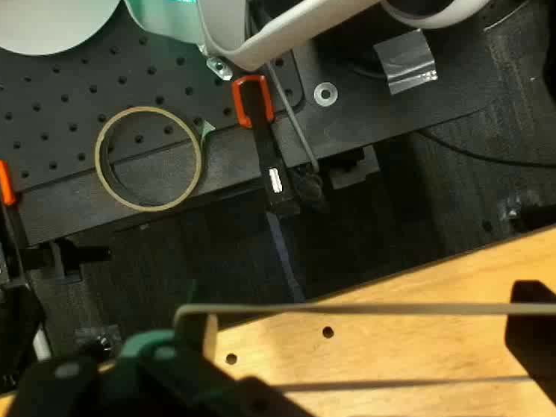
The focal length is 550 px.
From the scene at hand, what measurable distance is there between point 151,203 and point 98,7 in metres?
0.18

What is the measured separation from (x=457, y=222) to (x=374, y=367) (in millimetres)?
905

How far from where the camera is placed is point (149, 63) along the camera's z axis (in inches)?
19.88

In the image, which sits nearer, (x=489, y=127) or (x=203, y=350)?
(x=203, y=350)

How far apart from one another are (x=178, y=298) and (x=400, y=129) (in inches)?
37.95

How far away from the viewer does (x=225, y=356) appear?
0.45 metres

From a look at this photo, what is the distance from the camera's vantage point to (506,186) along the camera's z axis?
50.09 inches

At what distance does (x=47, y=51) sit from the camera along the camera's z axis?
499mm

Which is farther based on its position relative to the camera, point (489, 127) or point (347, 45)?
point (489, 127)

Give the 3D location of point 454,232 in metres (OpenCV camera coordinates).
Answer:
(0.408, 0.056, 1.280)

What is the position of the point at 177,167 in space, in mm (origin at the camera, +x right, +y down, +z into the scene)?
(-93, -38, 504)

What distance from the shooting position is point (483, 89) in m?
0.48

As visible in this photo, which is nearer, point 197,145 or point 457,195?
point 197,145

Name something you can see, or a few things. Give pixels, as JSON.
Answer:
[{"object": "tan rubber band", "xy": [378, 309]}]

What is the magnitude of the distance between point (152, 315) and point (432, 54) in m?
1.05

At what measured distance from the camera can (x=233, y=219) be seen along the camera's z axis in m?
1.32

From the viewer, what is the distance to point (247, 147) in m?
0.50

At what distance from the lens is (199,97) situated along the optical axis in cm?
49.9
